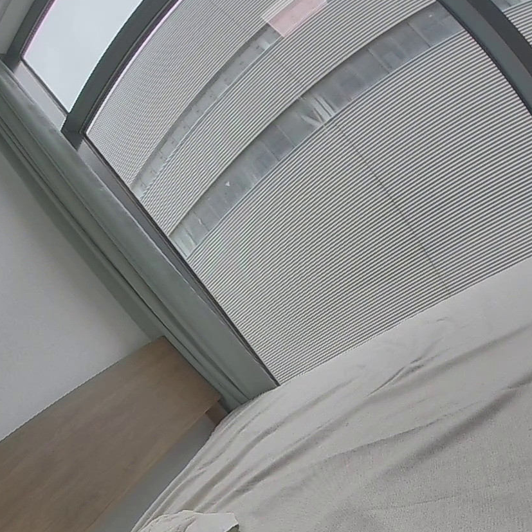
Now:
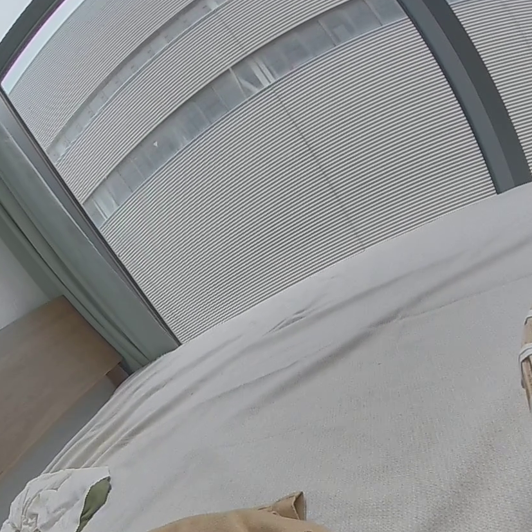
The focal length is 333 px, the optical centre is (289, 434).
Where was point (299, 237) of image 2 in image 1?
[396, 277]
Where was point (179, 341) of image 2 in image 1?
[276, 380]
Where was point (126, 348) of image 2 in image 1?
[225, 386]
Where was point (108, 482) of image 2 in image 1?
[238, 530]
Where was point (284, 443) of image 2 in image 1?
[448, 511]
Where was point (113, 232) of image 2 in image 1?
[211, 276]
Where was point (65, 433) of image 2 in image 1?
[168, 468]
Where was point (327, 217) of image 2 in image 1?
[423, 256]
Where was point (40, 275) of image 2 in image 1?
[141, 317]
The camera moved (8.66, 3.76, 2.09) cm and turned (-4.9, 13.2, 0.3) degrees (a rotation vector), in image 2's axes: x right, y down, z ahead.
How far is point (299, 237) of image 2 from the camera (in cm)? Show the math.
In image 1: (396, 277)
Lens distortion: too large to triangulate
Depth ≈ 104.2 cm
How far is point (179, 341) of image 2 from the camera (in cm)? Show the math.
In image 1: (276, 380)
Lens distortion: too large to triangulate
Depth ≈ 136.8 cm
